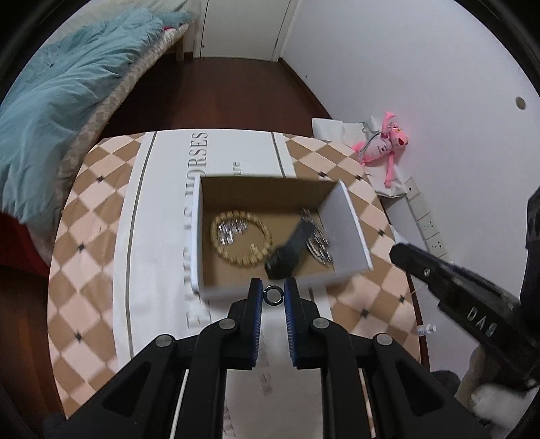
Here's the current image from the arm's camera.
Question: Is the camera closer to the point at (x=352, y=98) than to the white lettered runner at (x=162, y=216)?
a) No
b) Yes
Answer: a

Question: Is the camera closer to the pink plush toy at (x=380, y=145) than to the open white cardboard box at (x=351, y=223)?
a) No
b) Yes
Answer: a

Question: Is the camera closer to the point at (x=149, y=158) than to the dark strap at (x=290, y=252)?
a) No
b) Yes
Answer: a

